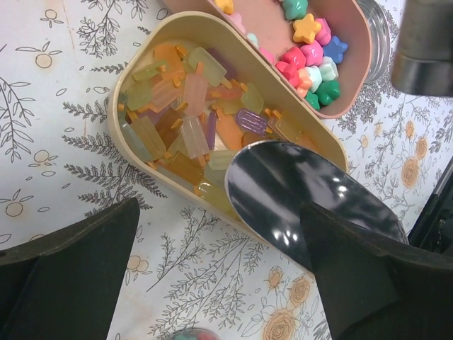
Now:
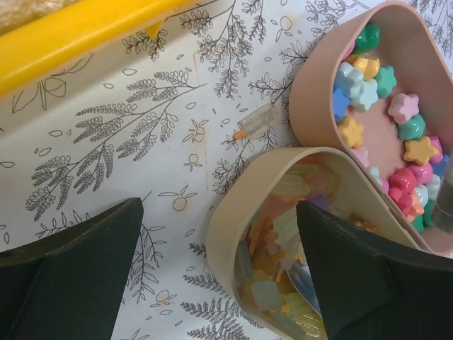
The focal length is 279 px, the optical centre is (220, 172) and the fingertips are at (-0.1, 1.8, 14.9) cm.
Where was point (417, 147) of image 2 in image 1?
[301, 24]
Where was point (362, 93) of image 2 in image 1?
out of view
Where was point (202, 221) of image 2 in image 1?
[74, 81]
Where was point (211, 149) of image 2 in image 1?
[70, 6]
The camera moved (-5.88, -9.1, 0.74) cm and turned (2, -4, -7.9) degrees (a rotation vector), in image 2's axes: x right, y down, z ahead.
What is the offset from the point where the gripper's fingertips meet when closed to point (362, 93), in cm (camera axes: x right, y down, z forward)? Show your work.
Same point in image 1: out of view, so can't triangulate
Estimated depth ≈ 18.7 cm
Right of the camera = (x − centre x) × depth ÷ focal length = (362 − 220) × 18.7 ÷ 279 = 9.5 cm
Down from the camera = (y − centre y) × depth ÷ focal length = (93 − 172) × 18.7 ÷ 279 = -5.3 cm
Offset = (right, down, depth) − fingertips = (9.5, -5.3, 18.7) − (-0.1, 1.8, 14.9) = (9.6, -7.1, 3.8) cm
Between the fingers? no
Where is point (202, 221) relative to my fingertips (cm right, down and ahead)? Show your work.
Same point in image 1: (74, 81)
Lens distortion: small
Without the rotation = (74, 81) rotated by (-2, 4, 7.9) degrees = (112, 77)
Shift in y = 77 − 221 = -144 px
Pixels from centre = 77 − 172 = -95 px
Depth = (focal length × move down − pixels from centre × move ahead) ÷ shift = (279 × (-9.1) − (-95) × 0.74) ÷ (-144) = (-2538.9 − (-70.3)) ÷ (-144) = -2468.6 ÷ (-144) = 17.1 cm
Right of the camera = (x − centre x) × depth ÷ focal length = (202 − 220) × 17.1 ÷ 279 = -1.1 cm
Down from the camera = (y − centre y) × depth ÷ focal length = (221 − 172) × 17.1 ÷ 279 = 3.0 cm
Offset = (right, down, depth) − fingertips = (-1.1, 3.0, 17.1) − (-0.1, 1.8, 14.9) = (-1.0, 1.2, 2.2) cm
Between the fingers? no
